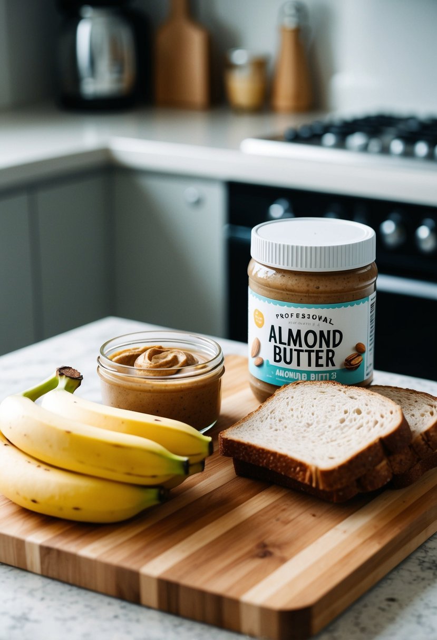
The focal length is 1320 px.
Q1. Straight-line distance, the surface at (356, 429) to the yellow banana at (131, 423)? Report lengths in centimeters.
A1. 14.8 centimeters

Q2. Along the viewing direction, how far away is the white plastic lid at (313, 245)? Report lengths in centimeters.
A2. 91.4 centimeters

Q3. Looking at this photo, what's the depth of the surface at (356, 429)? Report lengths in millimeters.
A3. 868 millimeters

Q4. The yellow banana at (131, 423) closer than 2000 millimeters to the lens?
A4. yes

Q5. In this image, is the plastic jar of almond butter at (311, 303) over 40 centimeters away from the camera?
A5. yes

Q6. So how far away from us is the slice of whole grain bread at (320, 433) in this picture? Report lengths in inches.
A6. 34.5 inches

